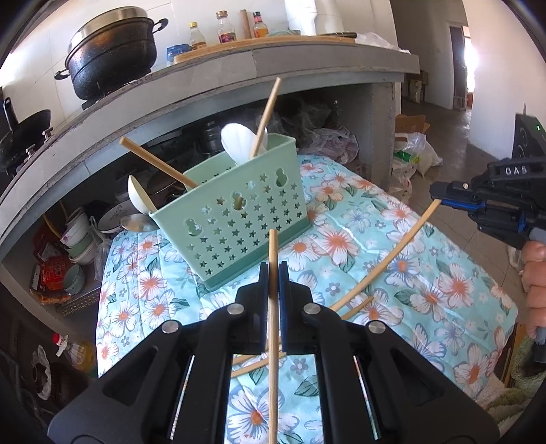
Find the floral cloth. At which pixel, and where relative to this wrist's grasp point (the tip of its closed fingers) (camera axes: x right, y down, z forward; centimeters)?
(426, 273), offset (20.0, 3.9, 8.4)

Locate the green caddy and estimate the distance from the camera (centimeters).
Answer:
[235, 208], 23.3 centimeters

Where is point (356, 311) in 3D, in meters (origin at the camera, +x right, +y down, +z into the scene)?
(0.089, 0.102, 0.200)

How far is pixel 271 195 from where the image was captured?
0.254m

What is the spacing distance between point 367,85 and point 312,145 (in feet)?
0.908

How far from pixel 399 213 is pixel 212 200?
0.951 ft

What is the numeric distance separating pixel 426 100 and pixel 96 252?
536.4 centimetres

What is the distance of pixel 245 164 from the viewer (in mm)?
213

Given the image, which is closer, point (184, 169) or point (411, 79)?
point (184, 169)

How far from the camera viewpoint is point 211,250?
24.3 cm

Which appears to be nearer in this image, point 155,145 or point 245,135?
point 245,135

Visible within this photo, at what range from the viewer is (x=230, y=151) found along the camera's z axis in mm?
242

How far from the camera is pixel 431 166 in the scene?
49.97 inches

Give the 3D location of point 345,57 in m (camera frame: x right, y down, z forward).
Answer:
(0.159, -0.359, 0.351)

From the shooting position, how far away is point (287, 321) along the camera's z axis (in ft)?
0.243

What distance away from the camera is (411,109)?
8.738 feet

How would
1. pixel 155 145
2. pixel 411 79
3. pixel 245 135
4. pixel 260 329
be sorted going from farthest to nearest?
pixel 411 79, pixel 155 145, pixel 245 135, pixel 260 329

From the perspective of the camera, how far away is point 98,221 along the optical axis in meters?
0.543

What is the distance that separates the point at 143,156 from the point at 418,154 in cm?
96.5
